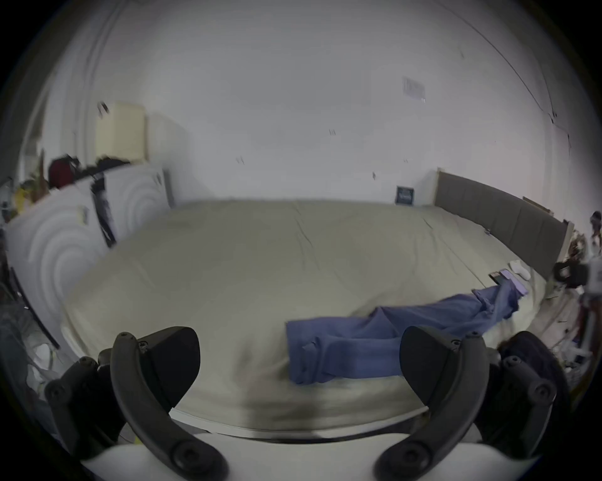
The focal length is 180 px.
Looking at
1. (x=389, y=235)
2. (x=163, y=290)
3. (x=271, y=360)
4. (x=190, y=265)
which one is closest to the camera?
(x=271, y=360)

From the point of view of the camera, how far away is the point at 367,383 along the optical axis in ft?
0.666

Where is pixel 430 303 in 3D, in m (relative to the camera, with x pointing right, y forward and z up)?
(0.312, 0.340, -0.152)

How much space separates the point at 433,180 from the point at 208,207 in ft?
5.818

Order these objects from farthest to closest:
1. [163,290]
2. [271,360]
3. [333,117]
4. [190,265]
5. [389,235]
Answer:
1. [333,117]
2. [389,235]
3. [190,265]
4. [163,290]
5. [271,360]

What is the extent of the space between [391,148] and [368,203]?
0.465 meters

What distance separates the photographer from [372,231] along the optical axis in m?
0.783

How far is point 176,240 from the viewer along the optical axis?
2.126 feet

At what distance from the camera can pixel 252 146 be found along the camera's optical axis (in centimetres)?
116.6

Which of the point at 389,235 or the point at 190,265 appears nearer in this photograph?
the point at 190,265

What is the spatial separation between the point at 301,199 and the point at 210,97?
115.6cm

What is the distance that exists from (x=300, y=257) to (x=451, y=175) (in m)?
1.491

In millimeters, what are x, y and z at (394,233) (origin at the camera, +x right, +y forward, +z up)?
(436, 763, 35)

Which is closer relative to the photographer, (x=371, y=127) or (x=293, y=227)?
(x=293, y=227)

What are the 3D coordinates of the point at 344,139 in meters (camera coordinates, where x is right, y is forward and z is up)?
(0.303, 1.105, 0.718)

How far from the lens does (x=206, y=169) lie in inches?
49.22

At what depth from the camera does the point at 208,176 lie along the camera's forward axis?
4.180 feet

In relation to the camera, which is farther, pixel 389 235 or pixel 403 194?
pixel 403 194

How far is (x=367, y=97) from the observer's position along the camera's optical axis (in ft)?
3.112

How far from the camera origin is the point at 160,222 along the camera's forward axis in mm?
880

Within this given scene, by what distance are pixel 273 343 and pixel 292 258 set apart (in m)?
0.306

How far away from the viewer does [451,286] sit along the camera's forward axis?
40.3cm

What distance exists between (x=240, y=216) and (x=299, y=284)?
666mm
